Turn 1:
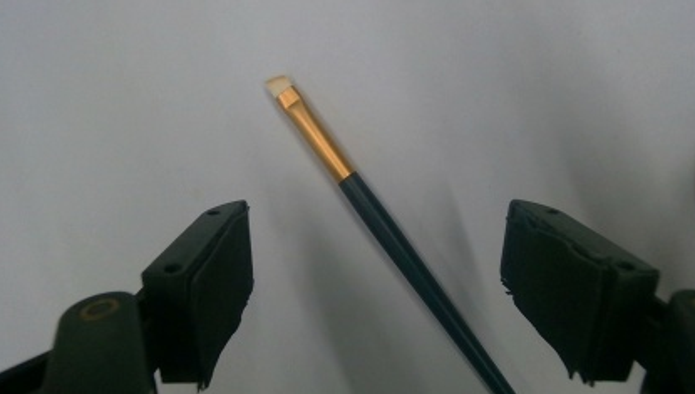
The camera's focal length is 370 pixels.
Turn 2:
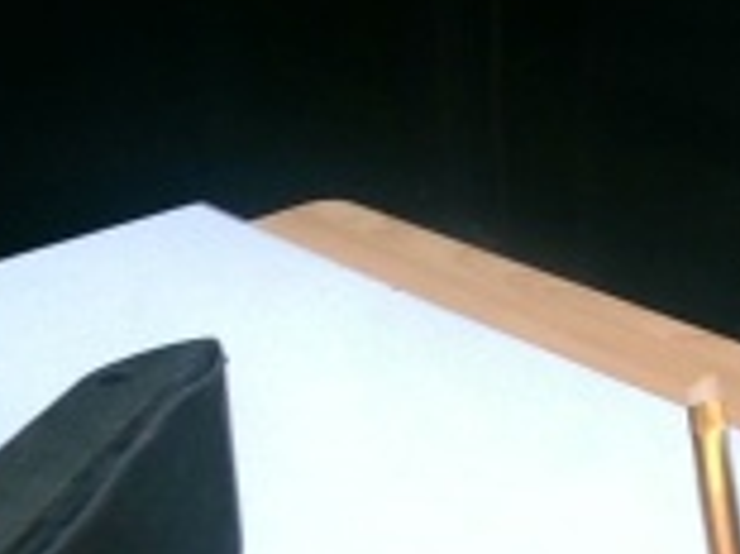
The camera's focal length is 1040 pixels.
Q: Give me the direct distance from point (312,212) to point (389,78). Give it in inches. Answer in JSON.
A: {"estimate_in": 31.8}
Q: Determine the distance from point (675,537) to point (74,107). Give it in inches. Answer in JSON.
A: {"estimate_in": 38.4}
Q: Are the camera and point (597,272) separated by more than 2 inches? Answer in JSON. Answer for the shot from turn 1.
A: {"estimate": true}
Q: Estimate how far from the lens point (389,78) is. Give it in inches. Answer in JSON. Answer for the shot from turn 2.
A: {"estimate_in": 59.0}
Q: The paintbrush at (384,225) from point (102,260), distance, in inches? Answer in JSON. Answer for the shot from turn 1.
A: {"estimate_in": 4.0}
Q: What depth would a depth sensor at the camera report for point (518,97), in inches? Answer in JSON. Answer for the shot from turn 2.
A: {"estimate_in": 61.3}
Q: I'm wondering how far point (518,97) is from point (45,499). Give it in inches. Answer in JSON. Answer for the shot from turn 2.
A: {"estimate_in": 60.3}
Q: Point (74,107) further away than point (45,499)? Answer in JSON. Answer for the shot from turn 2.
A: {"estimate": true}
